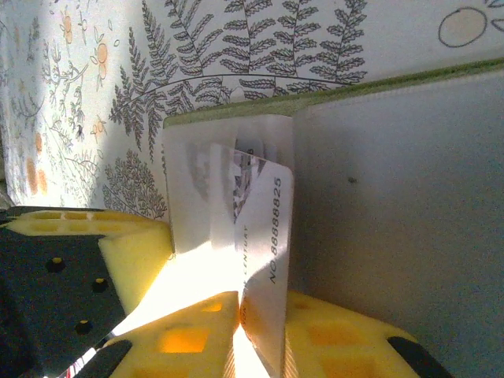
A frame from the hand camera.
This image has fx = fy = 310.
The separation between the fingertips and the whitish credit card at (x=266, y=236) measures 0.028 metres.
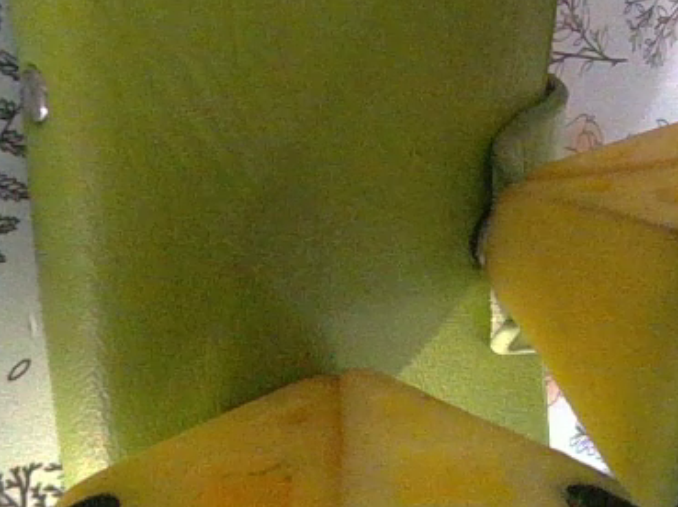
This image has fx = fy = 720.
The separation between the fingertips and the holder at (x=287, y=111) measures 0.041 metres.
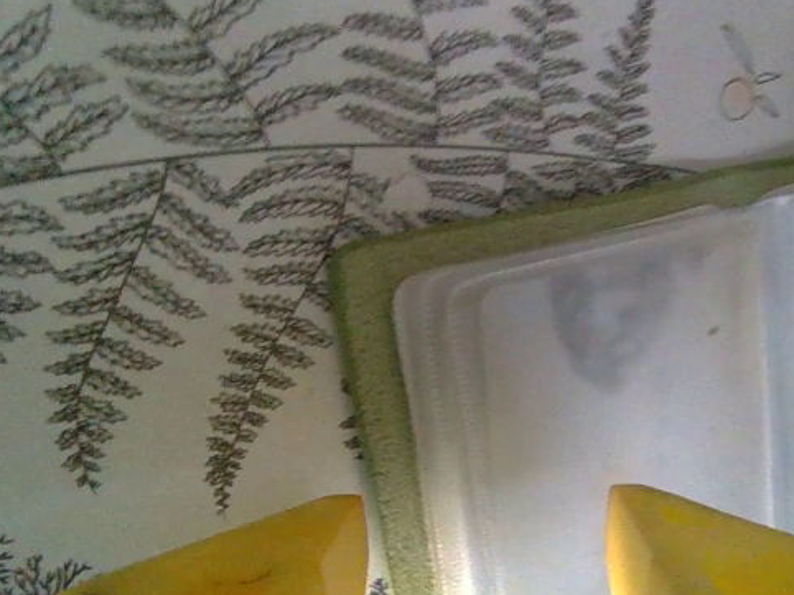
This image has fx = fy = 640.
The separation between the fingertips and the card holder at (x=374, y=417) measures 0.023 metres.
